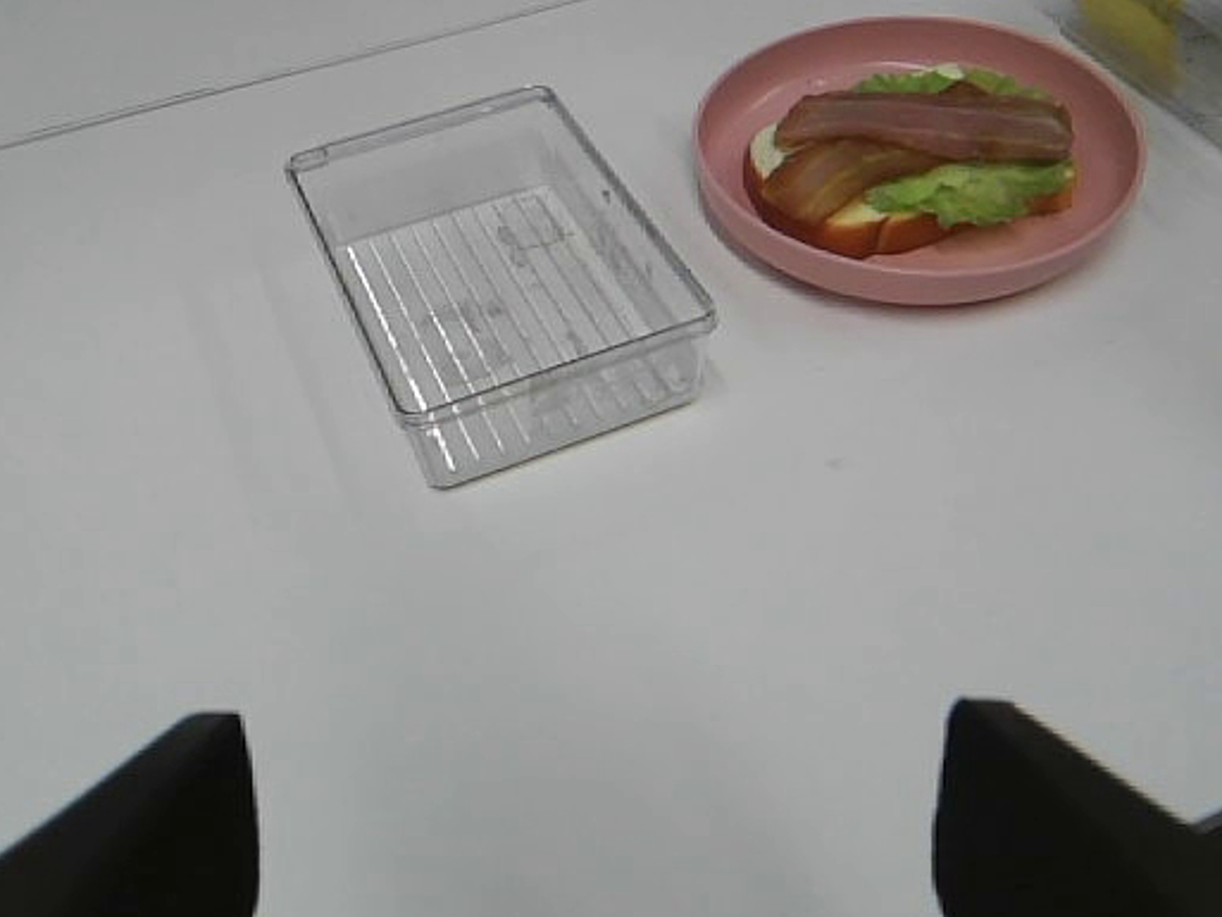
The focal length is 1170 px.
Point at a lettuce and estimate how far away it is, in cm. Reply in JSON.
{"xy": [963, 191], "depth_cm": 53.7}
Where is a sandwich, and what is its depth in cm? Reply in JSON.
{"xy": [889, 163], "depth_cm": 54.1}
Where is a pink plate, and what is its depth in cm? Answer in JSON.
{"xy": [1006, 258], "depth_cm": 53.5}
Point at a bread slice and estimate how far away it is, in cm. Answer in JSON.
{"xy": [858, 232], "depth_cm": 53.3}
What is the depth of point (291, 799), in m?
0.387
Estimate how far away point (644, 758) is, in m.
0.389
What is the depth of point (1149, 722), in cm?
38.9
